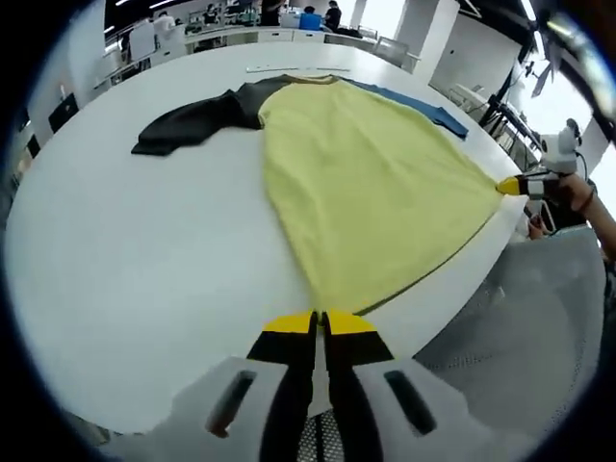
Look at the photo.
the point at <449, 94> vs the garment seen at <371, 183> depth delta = 183.5 cm.
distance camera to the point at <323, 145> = 21.6 cm.
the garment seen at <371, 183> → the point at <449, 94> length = 323.4 cm.
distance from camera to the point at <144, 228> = 13.6 cm.
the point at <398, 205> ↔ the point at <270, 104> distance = 22.6 cm.
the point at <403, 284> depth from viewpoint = 14.9 cm.
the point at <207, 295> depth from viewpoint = 12.2 cm.
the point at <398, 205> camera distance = 19.0 cm.
